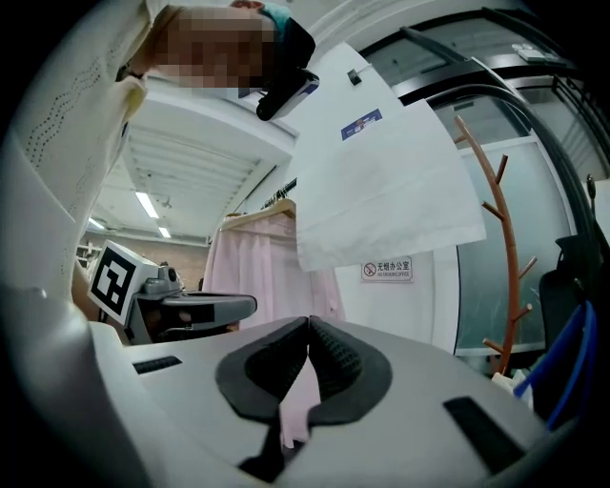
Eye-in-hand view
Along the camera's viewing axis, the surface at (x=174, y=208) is 2711 millimetres out.
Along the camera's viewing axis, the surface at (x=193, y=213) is 3193 millimetres out.
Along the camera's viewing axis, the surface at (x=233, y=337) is 71 millimetres out.
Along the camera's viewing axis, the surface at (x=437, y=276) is 444 millimetres out.
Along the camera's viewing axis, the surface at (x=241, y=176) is 2050 millimetres out.
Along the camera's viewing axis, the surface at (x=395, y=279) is 592 millimetres out.
